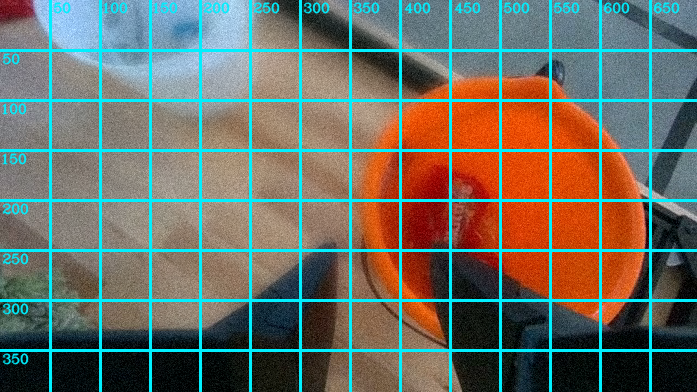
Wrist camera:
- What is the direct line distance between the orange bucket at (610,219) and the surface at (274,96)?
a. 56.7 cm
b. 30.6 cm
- b
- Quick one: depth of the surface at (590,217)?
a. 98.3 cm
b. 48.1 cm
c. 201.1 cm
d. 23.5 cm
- d
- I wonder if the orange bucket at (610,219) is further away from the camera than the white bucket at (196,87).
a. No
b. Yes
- a
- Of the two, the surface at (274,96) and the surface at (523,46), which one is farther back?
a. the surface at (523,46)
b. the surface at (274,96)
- a
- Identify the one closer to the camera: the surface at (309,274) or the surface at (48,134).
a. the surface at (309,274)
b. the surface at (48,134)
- a
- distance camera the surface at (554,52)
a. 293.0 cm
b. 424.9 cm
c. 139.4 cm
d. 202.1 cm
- c
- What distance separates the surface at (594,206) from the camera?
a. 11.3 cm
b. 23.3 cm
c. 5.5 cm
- b
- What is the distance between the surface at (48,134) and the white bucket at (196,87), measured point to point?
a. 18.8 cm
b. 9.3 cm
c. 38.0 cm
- a
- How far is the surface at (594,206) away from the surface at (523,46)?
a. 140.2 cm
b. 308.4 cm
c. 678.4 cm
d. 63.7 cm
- a
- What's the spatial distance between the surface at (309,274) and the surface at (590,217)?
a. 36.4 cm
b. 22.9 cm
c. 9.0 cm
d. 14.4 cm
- b
